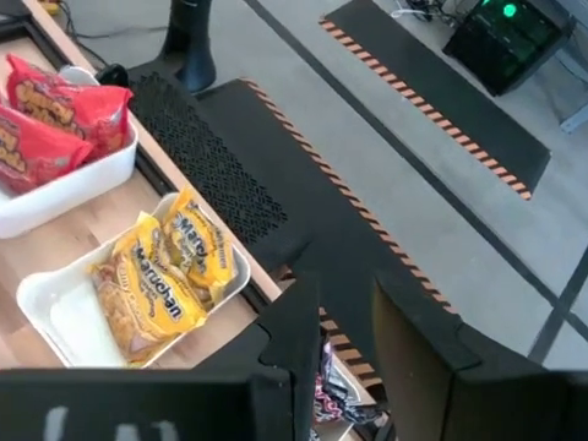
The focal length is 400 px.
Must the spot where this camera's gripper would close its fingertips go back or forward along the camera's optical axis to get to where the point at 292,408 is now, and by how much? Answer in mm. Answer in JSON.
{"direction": "back", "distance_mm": 40}

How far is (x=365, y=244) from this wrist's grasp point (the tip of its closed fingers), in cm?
151.3

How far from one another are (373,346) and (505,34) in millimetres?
1893

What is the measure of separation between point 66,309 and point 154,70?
71.9 centimetres

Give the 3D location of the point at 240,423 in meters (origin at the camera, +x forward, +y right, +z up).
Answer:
(0.037, -0.005, -0.019)

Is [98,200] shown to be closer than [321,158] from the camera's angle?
Yes

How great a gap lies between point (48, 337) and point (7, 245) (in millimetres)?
160

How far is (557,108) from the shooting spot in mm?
2485

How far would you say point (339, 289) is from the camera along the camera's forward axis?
4.830ft

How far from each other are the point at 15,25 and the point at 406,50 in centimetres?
211.6

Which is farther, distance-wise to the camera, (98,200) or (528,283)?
(528,283)

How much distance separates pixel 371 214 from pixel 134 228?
136.6cm

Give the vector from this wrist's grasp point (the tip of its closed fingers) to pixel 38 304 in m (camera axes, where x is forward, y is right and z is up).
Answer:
(0.294, -0.270, -0.065)

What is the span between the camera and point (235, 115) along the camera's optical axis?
1.71m

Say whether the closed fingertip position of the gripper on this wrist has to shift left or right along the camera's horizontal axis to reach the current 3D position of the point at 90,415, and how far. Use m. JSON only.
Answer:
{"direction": "left", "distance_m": 0.034}

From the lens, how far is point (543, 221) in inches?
77.85

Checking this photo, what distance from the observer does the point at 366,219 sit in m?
1.65

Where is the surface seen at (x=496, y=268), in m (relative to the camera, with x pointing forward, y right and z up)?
(1.752, 0.924, -0.221)

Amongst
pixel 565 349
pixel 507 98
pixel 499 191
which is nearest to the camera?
pixel 565 349

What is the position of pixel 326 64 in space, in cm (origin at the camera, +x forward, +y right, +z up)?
(203.5, 17.0, 80.6)

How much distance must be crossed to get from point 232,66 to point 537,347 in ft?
6.02

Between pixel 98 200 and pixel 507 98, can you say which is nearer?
pixel 98 200

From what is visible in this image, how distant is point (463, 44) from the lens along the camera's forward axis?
91.32 inches

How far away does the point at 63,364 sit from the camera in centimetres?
42.0

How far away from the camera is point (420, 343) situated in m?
0.07

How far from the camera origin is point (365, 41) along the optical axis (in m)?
2.20

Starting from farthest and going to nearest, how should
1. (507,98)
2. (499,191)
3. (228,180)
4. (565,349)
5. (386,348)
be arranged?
(507,98), (499,191), (565,349), (228,180), (386,348)
